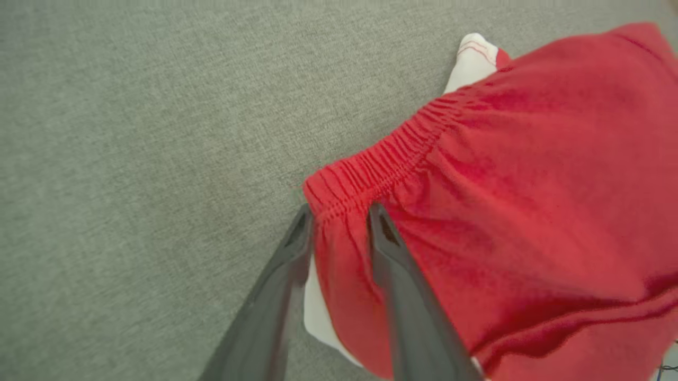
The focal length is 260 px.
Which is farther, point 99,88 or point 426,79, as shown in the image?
point 426,79

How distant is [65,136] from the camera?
95 mm

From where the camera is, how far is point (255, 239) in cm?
10.0

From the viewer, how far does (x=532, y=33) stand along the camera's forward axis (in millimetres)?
168

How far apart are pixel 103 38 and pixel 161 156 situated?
64 mm

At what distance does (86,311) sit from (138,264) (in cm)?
2.2

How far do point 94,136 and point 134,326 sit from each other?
2.86 inches

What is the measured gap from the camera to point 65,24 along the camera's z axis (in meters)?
0.11

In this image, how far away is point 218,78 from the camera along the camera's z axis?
11.3 cm

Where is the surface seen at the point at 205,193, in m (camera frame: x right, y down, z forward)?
(-0.051, 0.004, 0.100)

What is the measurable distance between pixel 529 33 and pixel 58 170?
26.3cm

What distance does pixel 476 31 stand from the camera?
0.508 feet

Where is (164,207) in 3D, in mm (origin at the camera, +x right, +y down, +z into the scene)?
(-65, 9, 96)

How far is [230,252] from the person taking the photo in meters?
0.10

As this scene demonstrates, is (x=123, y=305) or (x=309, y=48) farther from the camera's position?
(x=309, y=48)

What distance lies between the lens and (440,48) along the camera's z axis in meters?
0.14

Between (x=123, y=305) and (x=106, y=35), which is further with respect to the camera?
(x=106, y=35)

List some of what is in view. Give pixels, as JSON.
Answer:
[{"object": "waistband", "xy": [381, 170]}]
